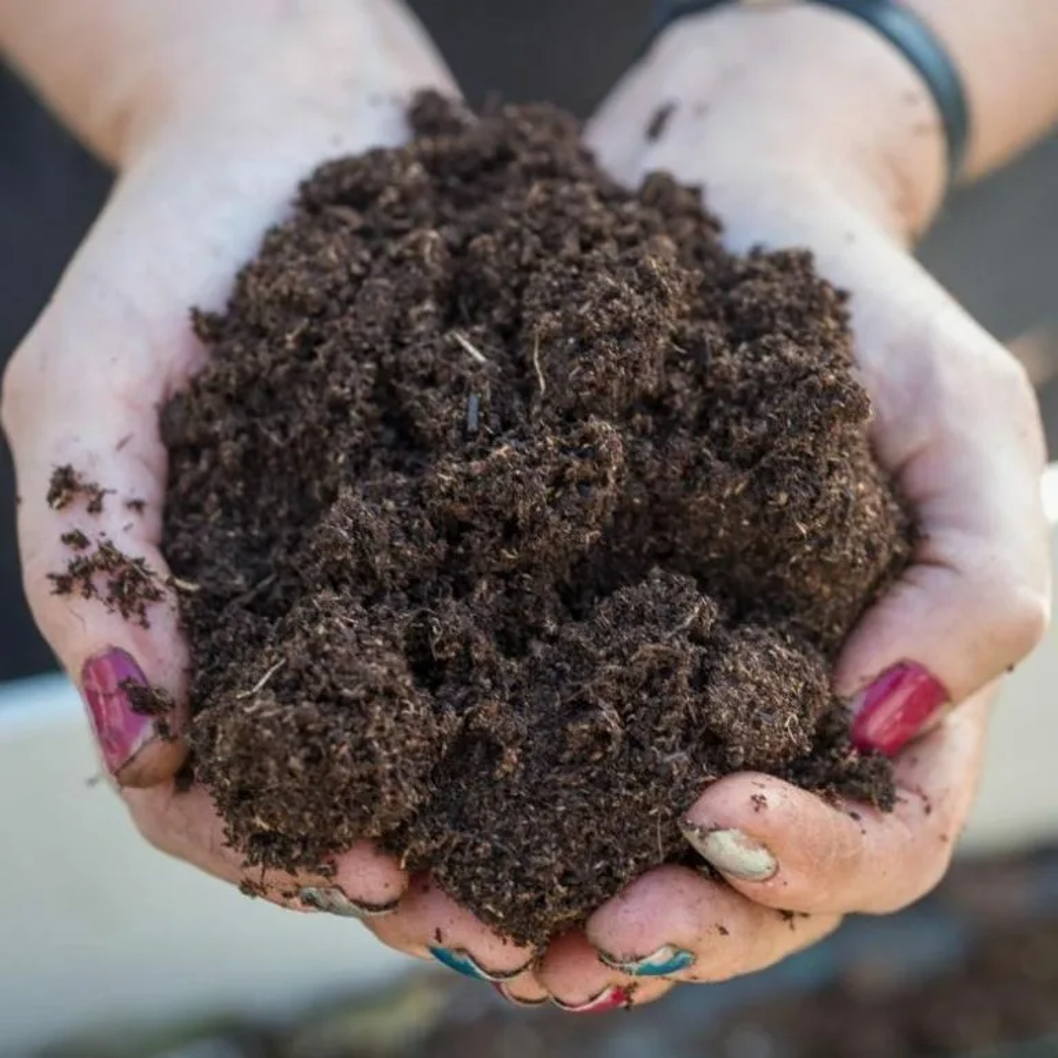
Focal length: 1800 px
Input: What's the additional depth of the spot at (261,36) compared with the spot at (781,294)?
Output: 69 millimeters.
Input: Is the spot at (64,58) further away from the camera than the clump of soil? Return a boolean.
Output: True
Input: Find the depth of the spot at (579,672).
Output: 285 millimeters.
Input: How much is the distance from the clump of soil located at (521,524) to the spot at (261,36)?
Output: 152 millimeters.
